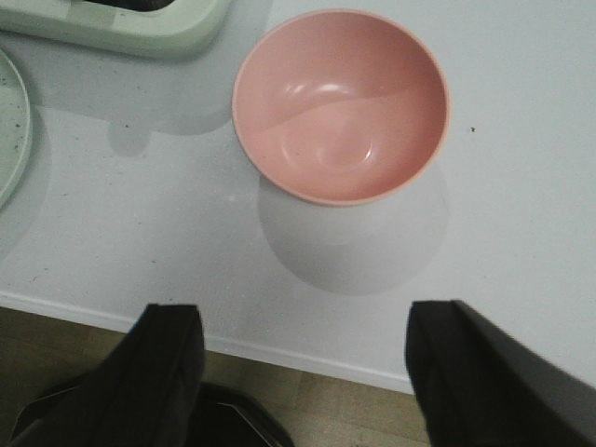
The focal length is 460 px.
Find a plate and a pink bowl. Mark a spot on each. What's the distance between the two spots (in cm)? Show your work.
Plate: at (15, 109), depth ≈ 34.6 cm
Pink bowl: at (340, 102), depth ≈ 32.5 cm
Difference across the image ≈ 24.1 cm
Depth difference = 34.6 - 32.5 = 2.1 cm
Distance = √(difference across the image² + depth difference²) = √(24.1² + 2.1²) = 24.2 cm
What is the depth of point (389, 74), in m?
0.315
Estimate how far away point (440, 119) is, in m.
0.282
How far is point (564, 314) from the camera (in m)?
0.305
